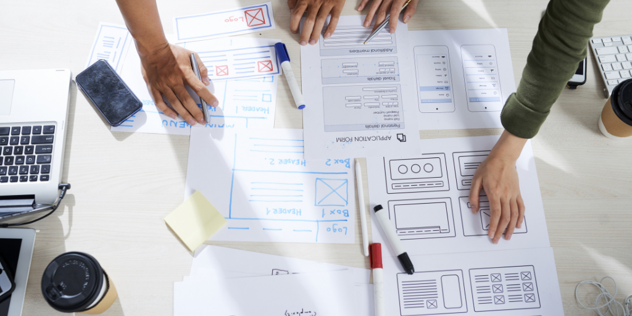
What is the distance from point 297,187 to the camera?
749 millimetres

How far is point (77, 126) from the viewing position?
789 mm

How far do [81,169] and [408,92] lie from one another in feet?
2.45

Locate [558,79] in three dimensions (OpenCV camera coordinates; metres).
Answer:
(0.47, -0.15, 0.68)

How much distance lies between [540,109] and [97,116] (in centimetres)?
95

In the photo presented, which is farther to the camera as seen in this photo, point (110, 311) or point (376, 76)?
point (376, 76)

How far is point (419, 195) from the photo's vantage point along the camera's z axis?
75 cm

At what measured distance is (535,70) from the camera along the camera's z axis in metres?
0.70

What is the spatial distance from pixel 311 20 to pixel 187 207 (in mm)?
514

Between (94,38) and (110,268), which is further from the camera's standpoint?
(94,38)

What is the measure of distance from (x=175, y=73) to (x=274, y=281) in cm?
50

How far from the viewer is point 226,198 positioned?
0.74 metres

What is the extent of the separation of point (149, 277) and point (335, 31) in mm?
687

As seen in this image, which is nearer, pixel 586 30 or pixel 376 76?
pixel 586 30

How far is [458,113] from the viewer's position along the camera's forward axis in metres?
0.81

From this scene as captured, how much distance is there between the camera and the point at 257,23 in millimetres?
871

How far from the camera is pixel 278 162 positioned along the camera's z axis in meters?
0.76

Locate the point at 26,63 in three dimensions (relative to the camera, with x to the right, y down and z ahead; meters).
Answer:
(-0.68, -0.22, 0.83)

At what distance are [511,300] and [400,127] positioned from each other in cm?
41

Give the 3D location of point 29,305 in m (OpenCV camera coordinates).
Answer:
(-0.55, 0.28, 0.68)

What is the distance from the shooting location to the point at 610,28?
34.0 inches
